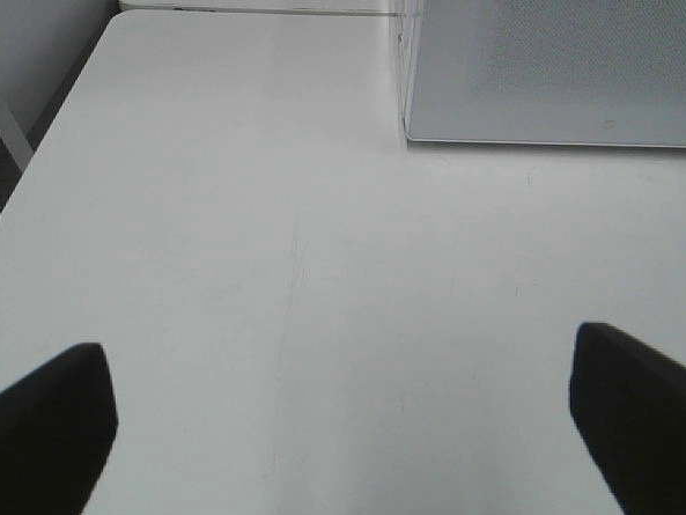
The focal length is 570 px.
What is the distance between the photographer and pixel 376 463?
36.0 centimetres

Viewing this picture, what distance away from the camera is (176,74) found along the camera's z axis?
61.6 centimetres

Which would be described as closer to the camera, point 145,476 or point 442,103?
point 145,476

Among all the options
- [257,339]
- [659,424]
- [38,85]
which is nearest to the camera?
[659,424]

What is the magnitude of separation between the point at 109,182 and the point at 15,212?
7.9 centimetres

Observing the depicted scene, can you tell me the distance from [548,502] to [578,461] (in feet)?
0.11

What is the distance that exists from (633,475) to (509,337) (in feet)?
1.04

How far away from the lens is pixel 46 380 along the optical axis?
3.95 inches

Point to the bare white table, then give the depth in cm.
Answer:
(268, 213), 49.0 cm

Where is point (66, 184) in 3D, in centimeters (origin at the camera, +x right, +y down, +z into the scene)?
(-24.8, -6.6, 51.4)

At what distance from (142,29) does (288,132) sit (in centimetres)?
26.3

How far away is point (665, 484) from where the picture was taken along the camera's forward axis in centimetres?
9.3

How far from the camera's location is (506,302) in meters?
0.43

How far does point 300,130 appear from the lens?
55.7 cm

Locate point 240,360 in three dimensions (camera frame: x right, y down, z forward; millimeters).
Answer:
(-72, 72, 404)

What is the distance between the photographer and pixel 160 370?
0.40 meters

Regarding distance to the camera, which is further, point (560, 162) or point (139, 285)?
point (560, 162)

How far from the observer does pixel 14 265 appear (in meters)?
0.46
